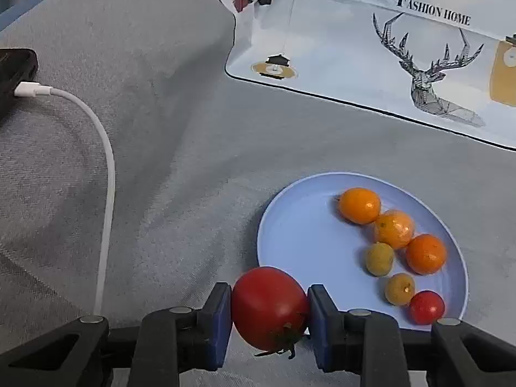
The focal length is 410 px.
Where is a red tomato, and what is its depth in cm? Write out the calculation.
Position in the image: (270, 304)
Opposite edges: (270, 267), (270, 351)
Size in the image = 351 − 267 = 84 px
True size ≈ 2.9 cm
Depth = focal length × true size / size in the image = 410 × 2.9 / 84 = 14.2 cm
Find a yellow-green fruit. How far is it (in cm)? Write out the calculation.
Position in the image: (379, 255)
Opposite edges: (379, 242), (379, 276)
Size in the image = 276 − 242 = 34 px
True size ≈ 3.0 cm
Depth = focal length × true size / size in the image = 410 × 3.0 / 34 = 36.2 cm
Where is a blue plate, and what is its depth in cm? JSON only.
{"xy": [303, 238], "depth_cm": 36.5}
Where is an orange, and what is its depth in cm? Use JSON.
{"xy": [425, 252], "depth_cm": 35.0}
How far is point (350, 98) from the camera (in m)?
0.54
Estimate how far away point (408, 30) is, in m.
0.60
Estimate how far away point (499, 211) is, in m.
0.44
